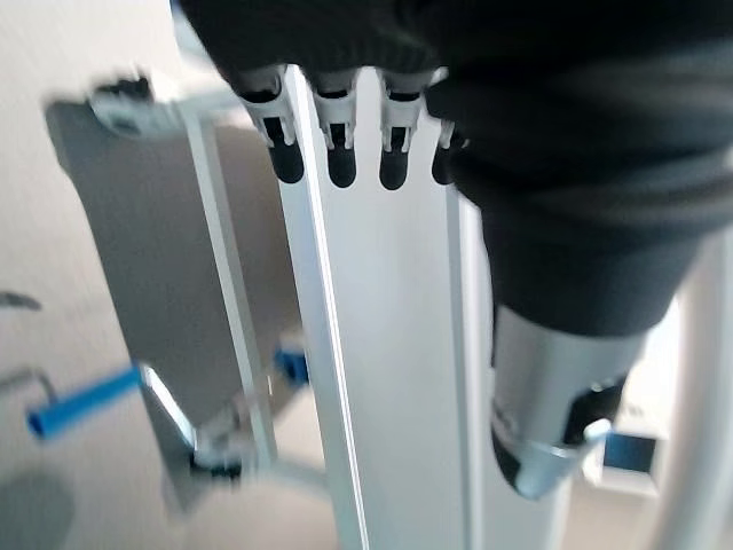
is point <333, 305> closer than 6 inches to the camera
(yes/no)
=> no
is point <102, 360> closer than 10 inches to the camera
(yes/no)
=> no
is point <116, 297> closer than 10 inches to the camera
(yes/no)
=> no
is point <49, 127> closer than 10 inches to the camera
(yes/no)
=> no
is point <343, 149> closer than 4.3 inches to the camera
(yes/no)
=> no
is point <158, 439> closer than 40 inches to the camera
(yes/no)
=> yes
